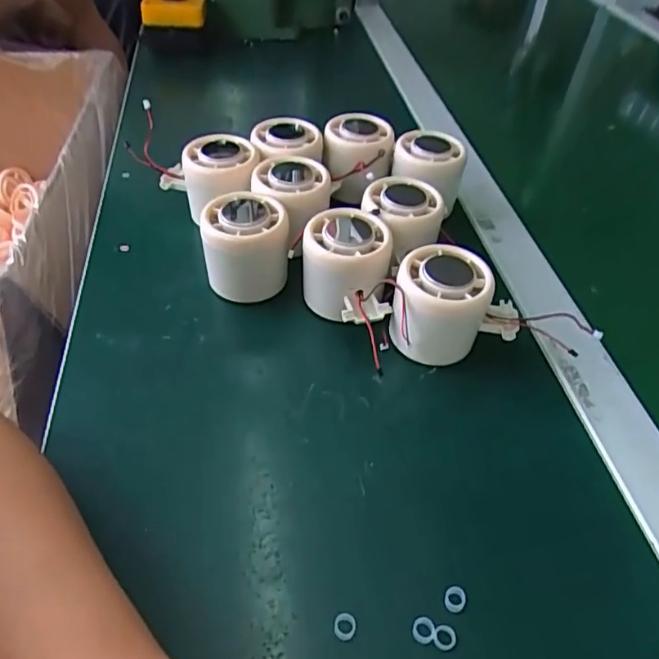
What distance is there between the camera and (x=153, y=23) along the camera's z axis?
632 millimetres

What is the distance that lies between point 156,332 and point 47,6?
70.8cm

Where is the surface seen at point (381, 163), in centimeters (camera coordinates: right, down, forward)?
(4.1, -13.2, 43.5)

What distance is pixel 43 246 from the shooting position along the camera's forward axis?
44.5 cm

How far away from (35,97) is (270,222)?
1.662 feet

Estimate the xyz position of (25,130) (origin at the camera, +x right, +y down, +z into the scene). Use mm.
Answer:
(-387, -254, 702)

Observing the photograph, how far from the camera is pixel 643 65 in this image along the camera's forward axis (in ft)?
3.264

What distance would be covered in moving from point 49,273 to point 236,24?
384 millimetres

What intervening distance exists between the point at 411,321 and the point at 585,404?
0.114 metres

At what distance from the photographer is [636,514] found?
11.09 inches

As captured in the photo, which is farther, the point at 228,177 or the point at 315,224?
the point at 228,177

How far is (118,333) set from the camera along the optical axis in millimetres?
343

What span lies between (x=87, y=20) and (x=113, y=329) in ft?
2.269

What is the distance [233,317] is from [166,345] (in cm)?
4.7

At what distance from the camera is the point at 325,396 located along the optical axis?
12.83 inches

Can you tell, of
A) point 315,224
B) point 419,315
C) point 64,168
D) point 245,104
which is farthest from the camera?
point 245,104

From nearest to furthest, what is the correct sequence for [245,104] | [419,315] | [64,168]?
[419,315] < [64,168] < [245,104]

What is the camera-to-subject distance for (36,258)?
0.431 m

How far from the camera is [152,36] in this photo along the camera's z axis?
667 millimetres

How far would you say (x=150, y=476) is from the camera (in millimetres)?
289

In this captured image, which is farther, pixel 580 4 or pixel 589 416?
pixel 580 4

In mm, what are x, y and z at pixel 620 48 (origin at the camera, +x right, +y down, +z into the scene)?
(531, -512, 1002)

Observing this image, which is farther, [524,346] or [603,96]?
[603,96]
